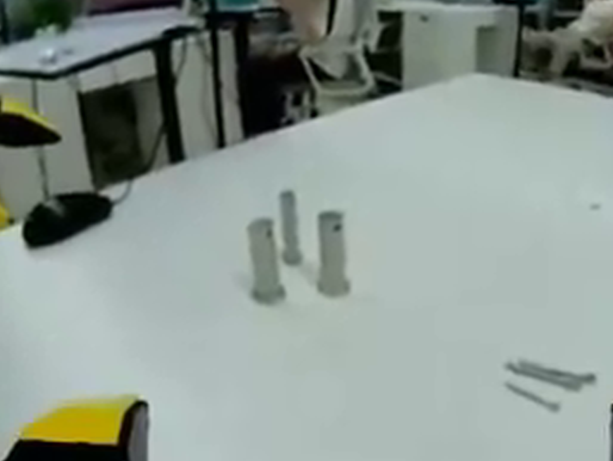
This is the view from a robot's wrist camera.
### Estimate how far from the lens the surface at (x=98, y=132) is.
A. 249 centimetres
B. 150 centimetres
A. 249 centimetres

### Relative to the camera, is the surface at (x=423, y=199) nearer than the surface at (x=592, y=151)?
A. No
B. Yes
B. Yes

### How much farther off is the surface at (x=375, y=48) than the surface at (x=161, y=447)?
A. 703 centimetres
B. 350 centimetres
B. 350 centimetres

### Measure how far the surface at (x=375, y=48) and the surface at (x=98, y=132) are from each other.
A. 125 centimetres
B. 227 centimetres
B. 227 centimetres

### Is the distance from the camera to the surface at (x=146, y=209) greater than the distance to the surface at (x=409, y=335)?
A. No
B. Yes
B. Yes

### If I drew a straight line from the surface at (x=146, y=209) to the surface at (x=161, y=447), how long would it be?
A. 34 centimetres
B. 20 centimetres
A. 34 centimetres

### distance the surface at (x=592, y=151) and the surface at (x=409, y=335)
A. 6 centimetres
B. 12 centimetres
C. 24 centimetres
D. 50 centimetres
D. 50 centimetres

